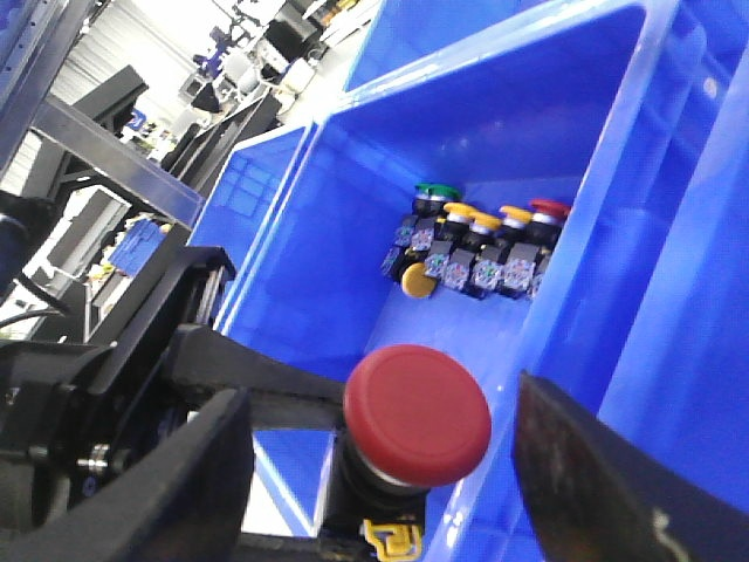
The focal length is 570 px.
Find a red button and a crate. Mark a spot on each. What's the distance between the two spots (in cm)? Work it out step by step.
Red button: at (414, 406), depth: about 14.1 cm
Crate: at (583, 102), depth: about 38.6 cm
Difference in the image plane: about 19.3 cm
Depth difference = 38.6 - 14.1 = 24.5 cm
Distance = sqrt(difference in the image plane^2 + depth difference^2) = sqrt(19.3^2 + 24.5^2) = 31.2 cm
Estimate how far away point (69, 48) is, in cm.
86.2
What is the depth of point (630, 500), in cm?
7.2
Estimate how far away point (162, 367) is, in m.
0.19
